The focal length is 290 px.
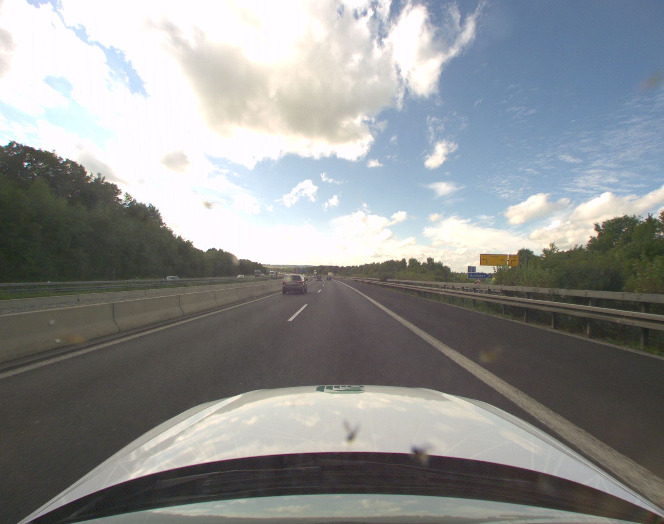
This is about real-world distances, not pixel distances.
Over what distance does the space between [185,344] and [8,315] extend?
164 inches

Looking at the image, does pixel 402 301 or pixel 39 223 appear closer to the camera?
pixel 402 301

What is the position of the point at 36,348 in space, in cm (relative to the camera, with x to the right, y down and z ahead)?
(-609, 177, 607)

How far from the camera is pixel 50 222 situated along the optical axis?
133 ft

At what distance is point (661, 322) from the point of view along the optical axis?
18.9 feet

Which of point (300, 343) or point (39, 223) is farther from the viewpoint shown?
point (39, 223)

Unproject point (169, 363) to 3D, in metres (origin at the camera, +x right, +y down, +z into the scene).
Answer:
(-2.93, 1.82, 5.26)

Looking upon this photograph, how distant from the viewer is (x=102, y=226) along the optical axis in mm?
49056

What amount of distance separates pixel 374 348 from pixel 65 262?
5555cm

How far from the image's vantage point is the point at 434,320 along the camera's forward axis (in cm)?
983

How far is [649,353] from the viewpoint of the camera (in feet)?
19.2

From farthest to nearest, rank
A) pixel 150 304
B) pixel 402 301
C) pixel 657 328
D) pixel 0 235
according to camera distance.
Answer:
pixel 0 235 > pixel 402 301 > pixel 150 304 > pixel 657 328

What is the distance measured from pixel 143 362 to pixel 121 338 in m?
2.83

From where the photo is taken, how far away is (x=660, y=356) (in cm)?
564

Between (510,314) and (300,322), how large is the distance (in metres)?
7.91

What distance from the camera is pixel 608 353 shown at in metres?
5.41

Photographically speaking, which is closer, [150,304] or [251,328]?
[251,328]

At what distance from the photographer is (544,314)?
993cm

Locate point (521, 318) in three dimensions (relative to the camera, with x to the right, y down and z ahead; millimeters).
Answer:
(7203, 2135, 10987)

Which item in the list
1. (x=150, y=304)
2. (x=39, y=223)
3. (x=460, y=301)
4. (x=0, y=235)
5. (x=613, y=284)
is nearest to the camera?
(x=613, y=284)

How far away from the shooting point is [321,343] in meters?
6.58

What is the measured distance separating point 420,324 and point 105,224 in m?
57.7

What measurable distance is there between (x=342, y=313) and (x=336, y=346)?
591cm
